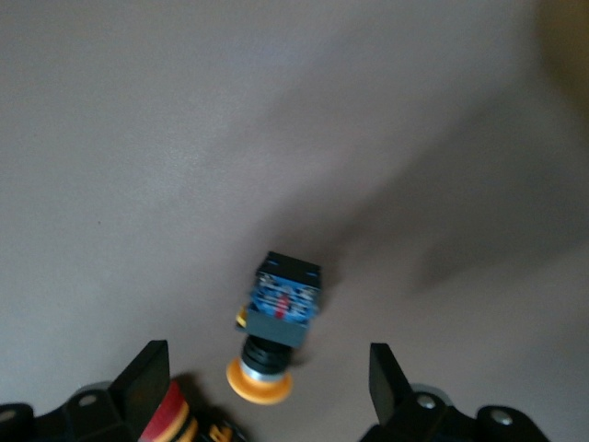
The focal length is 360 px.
depth from camera for the surface at (x=8, y=255)
A rough figure will do. Spell it out.
Answer:
Twenty-three centimetres
Based on this photo, what's the distance between the surface at (x=344, y=152) and the surface at (x=511, y=283)? A rough figure will do. Spell it out.
Answer:
Twelve centimetres
When you look at this picture and think about how far things are from the camera, which would you say is nearer, the button at (x=277, y=322) or the surface at (x=142, y=406)?
Answer:
The surface at (x=142, y=406)
